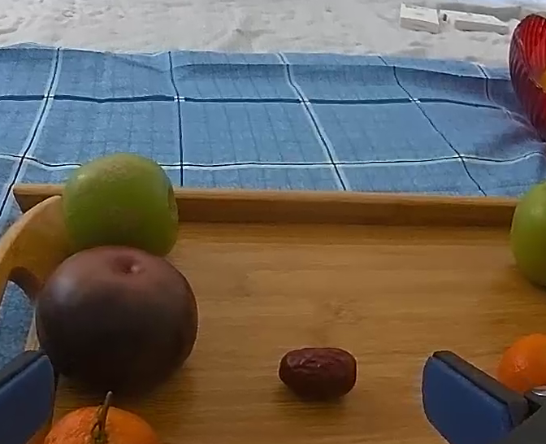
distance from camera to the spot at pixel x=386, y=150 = 17.9 in.
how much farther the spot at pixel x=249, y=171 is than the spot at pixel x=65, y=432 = 8.8 in.
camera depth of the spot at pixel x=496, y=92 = 23.0 in.
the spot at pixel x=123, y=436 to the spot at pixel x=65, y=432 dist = 0.8 in.
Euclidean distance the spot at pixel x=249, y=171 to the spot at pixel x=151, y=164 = 5.1 in.
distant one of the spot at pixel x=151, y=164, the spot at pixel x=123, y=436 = The spot at pixel x=151, y=164.
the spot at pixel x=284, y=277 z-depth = 12.0 in.
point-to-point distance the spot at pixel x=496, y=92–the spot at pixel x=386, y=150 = 8.2 in.
